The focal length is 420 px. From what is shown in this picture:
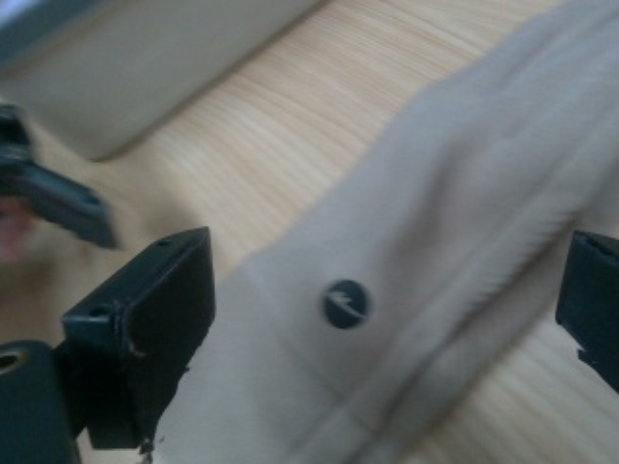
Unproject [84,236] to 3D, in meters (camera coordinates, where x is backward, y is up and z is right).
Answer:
(-0.182, -0.002, -0.093)

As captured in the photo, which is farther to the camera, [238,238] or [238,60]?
[238,60]

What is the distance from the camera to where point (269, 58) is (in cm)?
27.7

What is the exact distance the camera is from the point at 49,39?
8.32 inches

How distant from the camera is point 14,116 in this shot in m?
0.189

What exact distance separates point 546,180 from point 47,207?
0.187m

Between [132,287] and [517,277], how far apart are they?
0.128m

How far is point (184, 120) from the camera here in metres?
0.271

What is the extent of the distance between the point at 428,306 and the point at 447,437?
4.1 cm

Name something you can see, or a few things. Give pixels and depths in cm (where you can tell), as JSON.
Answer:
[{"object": "pale bin wall", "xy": [147, 58], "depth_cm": 24.5}, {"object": "beige glove", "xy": [476, 261], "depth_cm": 13.6}, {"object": "small dark round logo", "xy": [347, 302]}, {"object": "wooden worktop", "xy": [254, 124], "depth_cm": 24.5}]

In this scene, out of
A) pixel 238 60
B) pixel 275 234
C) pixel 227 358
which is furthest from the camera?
pixel 238 60

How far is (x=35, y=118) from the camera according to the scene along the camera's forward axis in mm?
241

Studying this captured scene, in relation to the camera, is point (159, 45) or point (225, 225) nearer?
point (225, 225)

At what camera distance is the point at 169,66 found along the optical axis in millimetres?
255

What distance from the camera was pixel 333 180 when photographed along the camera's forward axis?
201mm

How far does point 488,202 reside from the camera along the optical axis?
0.135 metres

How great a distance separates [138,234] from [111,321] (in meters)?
0.174

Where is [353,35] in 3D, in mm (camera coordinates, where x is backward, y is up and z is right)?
(-260, 123, 28)
